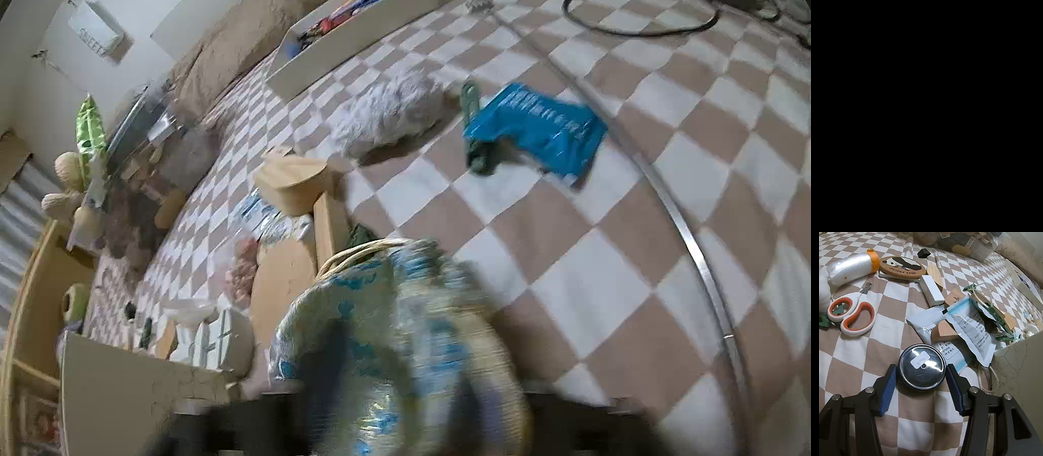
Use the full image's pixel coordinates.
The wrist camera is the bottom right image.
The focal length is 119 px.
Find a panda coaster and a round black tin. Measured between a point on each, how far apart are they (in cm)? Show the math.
Panda coaster: at (902, 266), depth: about 19.9 cm
Round black tin: at (921, 370), depth: about 11.2 cm
Gap across the image: about 17.1 cm
Depth gap = 19.9 - 11.2 = 8.7 cm
Distance = sqrt(gap across the image^2 + depth gap^2) = sqrt(17.1^2 + 8.7^2) = 19.2 cm
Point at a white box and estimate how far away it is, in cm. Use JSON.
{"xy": [932, 292], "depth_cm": 17.7}
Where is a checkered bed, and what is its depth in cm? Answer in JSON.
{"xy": [824, 359], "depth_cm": 9.8}
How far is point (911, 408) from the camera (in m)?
0.107
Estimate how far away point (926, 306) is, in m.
0.183
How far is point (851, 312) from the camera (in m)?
0.124
